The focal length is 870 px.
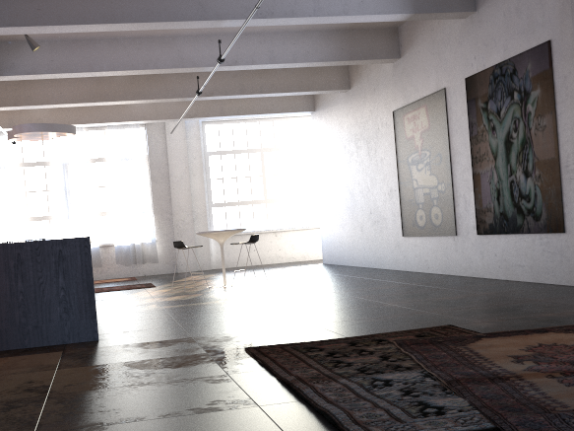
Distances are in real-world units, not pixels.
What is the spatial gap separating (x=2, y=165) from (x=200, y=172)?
478 cm

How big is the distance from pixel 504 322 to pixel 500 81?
4740mm

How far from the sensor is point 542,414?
3.53 metres

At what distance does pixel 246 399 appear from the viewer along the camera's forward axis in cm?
458

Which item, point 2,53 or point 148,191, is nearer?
point 2,53

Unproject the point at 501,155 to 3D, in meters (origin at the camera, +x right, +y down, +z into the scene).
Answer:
(2.68, -0.75, 10.96)

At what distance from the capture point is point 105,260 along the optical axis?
70.4 ft

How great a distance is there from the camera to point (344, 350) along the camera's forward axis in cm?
592

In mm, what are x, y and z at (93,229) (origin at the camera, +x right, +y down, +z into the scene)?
(-4742, 341, 21288)

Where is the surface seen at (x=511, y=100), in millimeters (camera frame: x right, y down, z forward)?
(2708, -1387, 10603)

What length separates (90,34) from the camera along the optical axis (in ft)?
42.4

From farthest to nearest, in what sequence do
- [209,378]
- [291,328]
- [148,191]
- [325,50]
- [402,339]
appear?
[148,191] → [325,50] → [291,328] → [402,339] → [209,378]

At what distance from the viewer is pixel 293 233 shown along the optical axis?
2265cm

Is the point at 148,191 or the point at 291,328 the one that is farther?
the point at 148,191

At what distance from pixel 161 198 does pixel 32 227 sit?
3.20 m

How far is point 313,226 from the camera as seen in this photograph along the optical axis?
22.9 m

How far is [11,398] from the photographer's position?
5.21m

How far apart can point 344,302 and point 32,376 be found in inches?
176

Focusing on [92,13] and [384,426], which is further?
[92,13]

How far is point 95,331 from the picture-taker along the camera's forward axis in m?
8.00

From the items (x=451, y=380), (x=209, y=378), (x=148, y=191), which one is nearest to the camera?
(x=451, y=380)

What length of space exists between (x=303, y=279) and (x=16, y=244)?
7.39m

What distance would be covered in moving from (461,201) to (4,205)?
12.6 m
